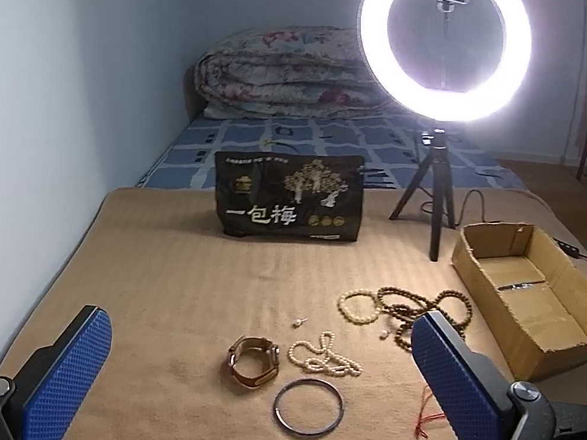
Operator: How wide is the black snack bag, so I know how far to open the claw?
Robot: ~5.1 in
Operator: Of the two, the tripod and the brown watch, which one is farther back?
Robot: the tripod
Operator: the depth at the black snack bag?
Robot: ~22.7 in
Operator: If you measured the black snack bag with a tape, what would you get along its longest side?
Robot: ~9.2 in
